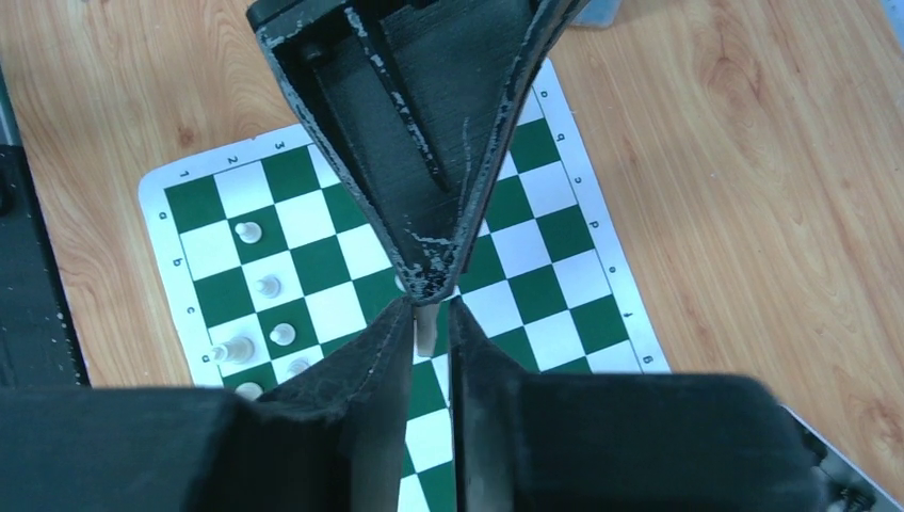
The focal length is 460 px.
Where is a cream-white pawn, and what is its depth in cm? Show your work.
Pixel: (233, 351)
Edge pixels: (211, 361), (253, 344)
Apparent size = sqrt((253 - 211)^2 + (361 - 344)^2) = 45 px
Real size: about 3.3 cm
Distance from the camera = focal length * real size / apparent size = 460 * 3.3 / 45 = 33.7 cm
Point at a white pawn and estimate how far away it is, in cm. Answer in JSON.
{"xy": [249, 234], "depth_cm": 33.5}
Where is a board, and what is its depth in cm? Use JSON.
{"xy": [547, 288], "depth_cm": 35.1}
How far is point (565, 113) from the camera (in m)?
0.37
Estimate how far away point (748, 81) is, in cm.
38.0
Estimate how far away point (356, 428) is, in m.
0.06
